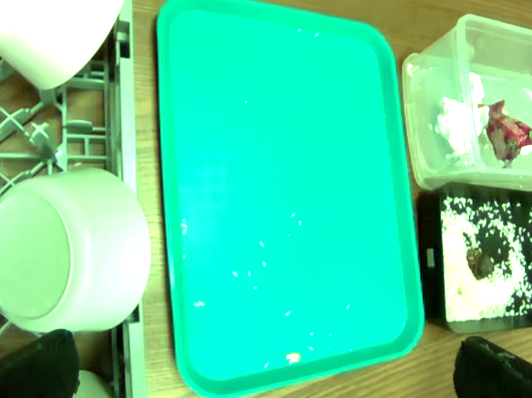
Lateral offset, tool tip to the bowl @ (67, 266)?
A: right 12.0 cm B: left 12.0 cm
B
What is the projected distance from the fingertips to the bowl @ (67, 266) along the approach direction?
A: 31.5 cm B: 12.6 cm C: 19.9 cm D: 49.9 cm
B
